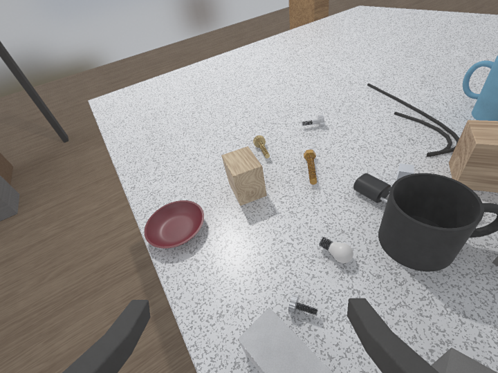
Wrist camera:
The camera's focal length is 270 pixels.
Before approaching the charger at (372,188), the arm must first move one hundred seventy-six millimetres to the right and seven millimetres up.
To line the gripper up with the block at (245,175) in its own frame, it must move twenty-three millimetres up.
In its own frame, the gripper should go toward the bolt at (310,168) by one hundred five millimetres to the right and twenty-four millimetres up.
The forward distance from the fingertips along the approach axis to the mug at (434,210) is one hundred ninety-five millimetres.
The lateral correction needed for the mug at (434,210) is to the right.
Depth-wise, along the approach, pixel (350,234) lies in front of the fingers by two hundred eight millimetres.
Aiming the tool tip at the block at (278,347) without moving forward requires twenty-six millimetres to the right and ninety-four millimetres down.
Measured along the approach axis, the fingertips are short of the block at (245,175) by two hundred fifty-nine millimetres.
